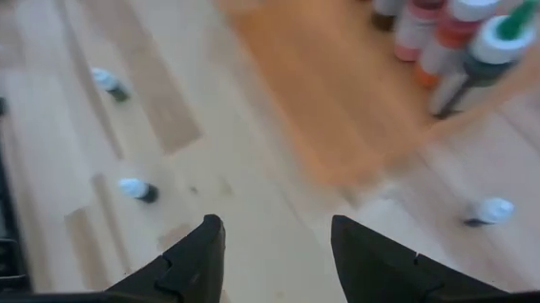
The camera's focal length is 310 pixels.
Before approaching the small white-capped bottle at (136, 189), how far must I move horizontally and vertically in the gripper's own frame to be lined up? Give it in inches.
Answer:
Left 4.5 in, then down 2.3 in
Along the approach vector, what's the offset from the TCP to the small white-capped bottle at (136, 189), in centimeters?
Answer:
~16.8 cm
